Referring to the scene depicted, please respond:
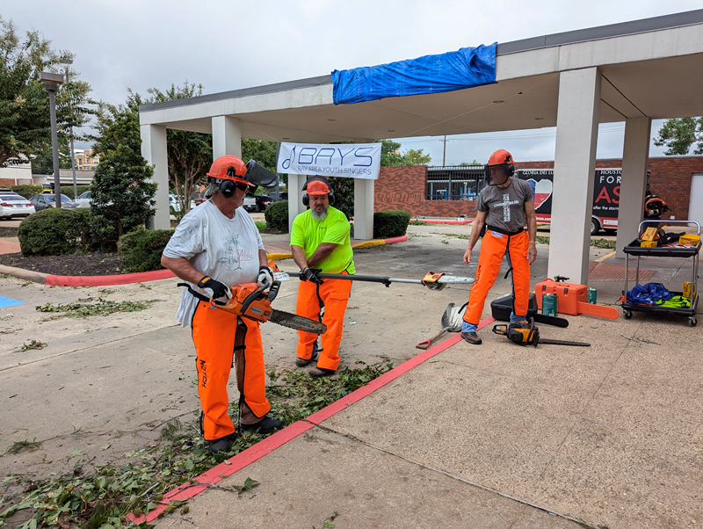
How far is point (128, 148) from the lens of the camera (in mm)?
10938

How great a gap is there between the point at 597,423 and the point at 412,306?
13.4 ft

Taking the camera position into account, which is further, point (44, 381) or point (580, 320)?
point (580, 320)

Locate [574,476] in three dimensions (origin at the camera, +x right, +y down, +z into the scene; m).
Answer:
(1.28, 1.22, 2.71)

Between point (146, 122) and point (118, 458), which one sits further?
point (146, 122)

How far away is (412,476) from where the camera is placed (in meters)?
2.74

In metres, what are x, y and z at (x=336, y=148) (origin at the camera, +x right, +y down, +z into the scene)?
(-0.37, -2.81, 11.42)

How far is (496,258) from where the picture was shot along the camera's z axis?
5.10 meters

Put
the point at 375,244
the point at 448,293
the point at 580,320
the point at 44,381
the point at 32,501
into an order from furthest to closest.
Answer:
1. the point at 375,244
2. the point at 448,293
3. the point at 580,320
4. the point at 44,381
5. the point at 32,501

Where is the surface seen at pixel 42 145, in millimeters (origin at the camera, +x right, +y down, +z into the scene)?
(-11449, -4414, 17516)

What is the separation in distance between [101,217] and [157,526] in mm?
10000

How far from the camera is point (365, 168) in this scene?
11.2 metres

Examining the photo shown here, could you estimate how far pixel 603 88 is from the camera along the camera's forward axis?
807 cm

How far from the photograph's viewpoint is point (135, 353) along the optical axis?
16.8ft

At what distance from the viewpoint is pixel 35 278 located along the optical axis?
8.91 metres

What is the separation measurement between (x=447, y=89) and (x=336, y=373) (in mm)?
5557

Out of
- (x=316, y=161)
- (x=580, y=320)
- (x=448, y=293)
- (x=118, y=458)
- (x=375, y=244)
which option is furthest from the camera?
(x=375, y=244)

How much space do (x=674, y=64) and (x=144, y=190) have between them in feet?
34.1

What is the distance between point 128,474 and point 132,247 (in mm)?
7455

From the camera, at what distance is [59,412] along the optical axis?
379cm

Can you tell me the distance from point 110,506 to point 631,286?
8.33 m

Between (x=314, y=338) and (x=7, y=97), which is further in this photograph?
(x=7, y=97)

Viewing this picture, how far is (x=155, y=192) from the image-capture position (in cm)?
1134
